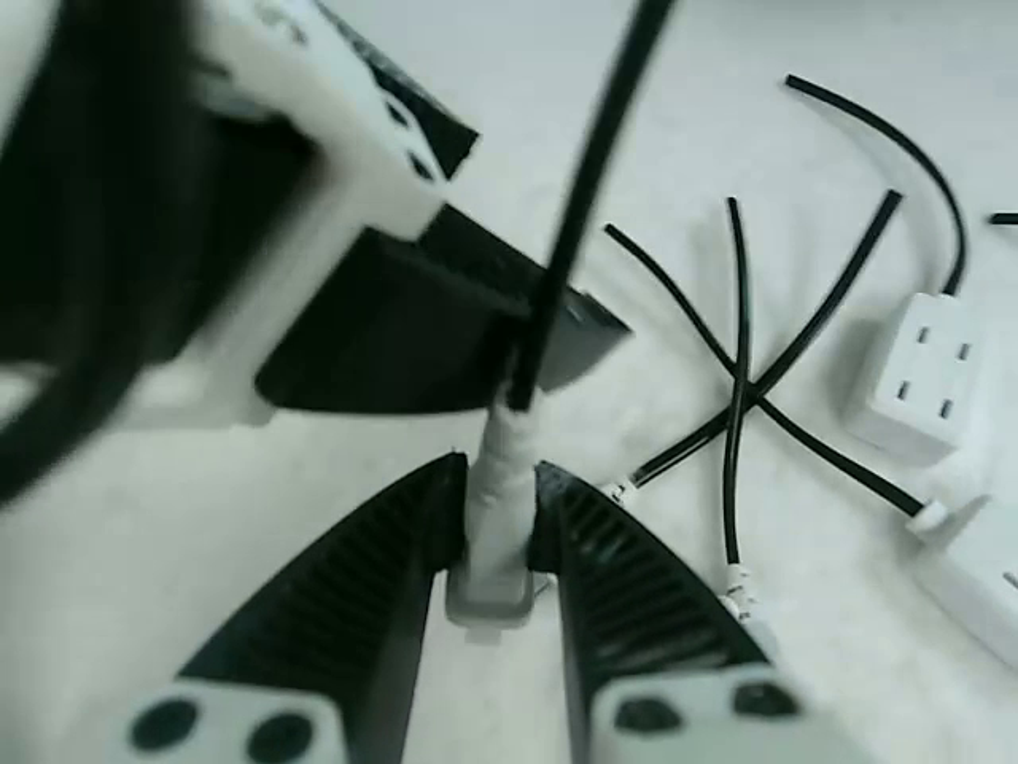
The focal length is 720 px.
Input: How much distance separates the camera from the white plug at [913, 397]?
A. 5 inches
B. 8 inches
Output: B.
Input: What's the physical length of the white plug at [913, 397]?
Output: 2 inches
